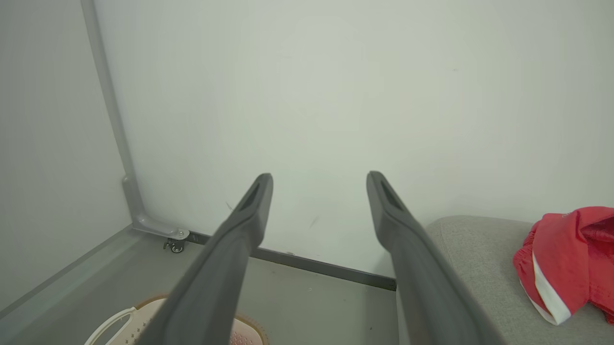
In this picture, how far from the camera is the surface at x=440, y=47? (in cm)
41.5 cm
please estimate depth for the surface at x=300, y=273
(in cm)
73.6 cm
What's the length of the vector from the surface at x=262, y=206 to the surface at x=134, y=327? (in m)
0.562 m
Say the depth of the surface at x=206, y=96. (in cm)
58.5 cm
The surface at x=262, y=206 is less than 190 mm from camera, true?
Yes
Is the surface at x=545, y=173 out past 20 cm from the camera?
Yes
